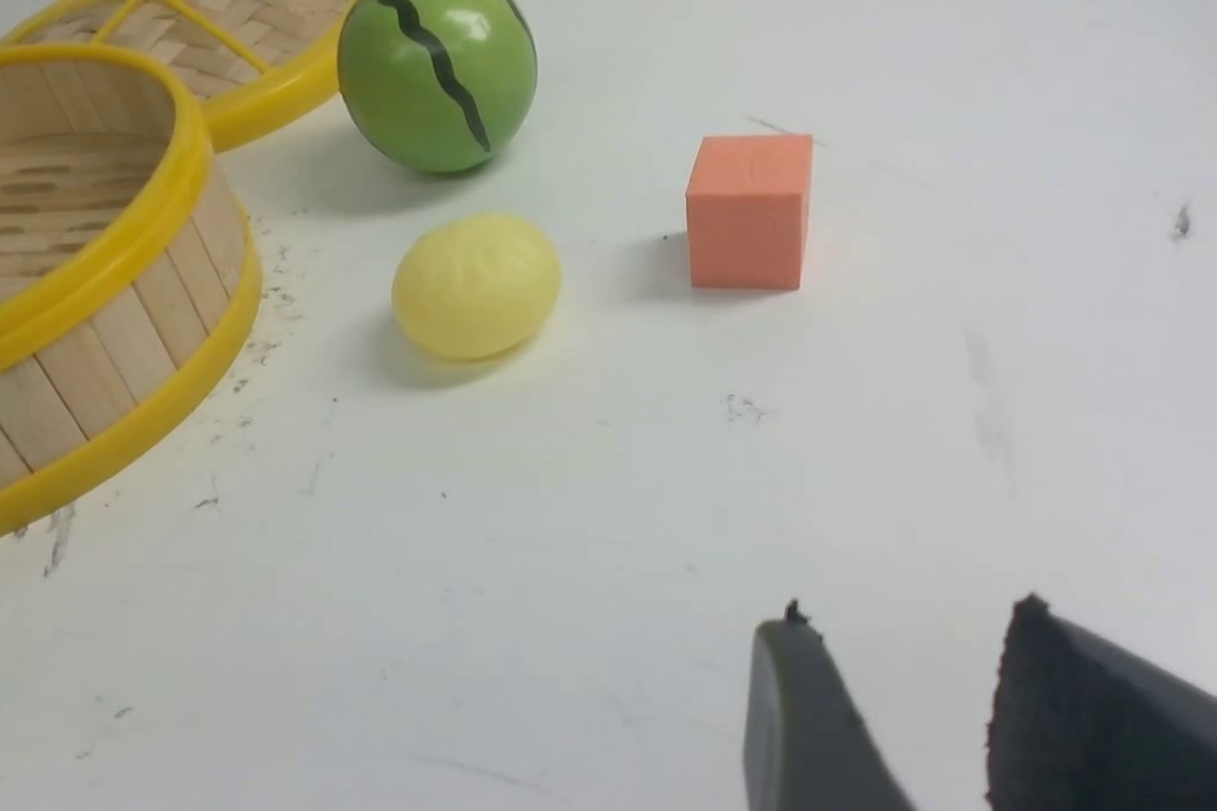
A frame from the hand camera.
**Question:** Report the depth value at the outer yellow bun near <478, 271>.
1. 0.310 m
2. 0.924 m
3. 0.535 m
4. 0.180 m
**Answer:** 1

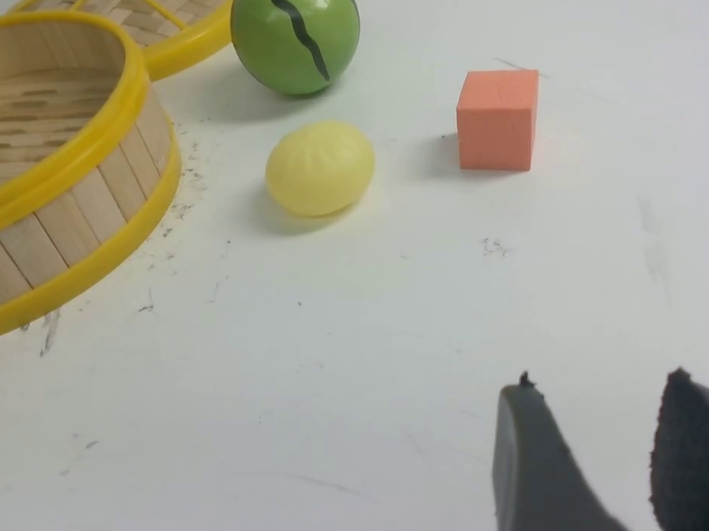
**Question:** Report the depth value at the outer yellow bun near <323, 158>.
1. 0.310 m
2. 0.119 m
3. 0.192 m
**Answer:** 1

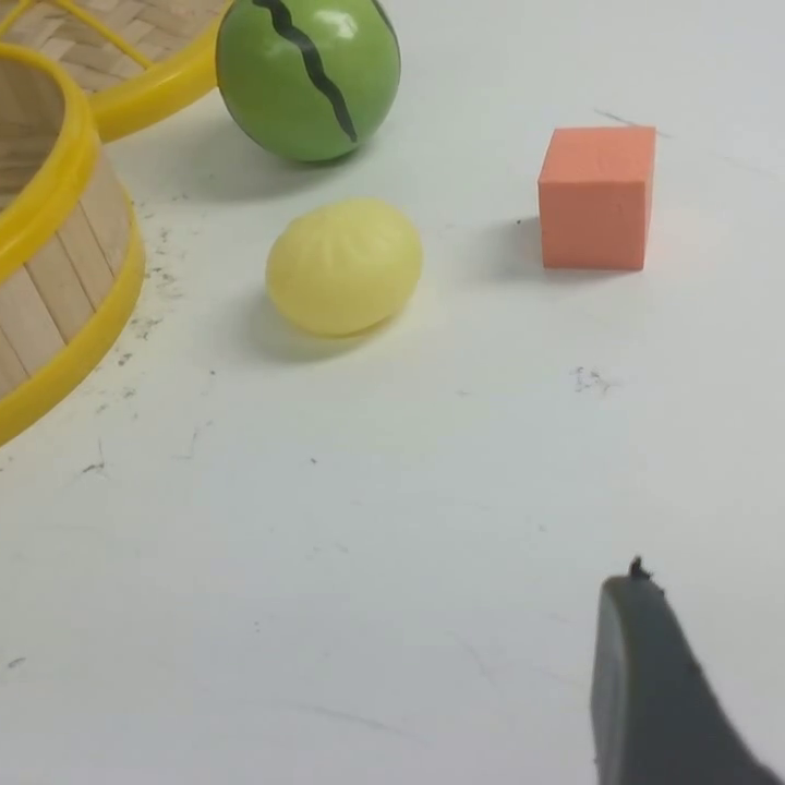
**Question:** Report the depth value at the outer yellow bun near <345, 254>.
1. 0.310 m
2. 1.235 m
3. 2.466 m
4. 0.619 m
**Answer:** 1

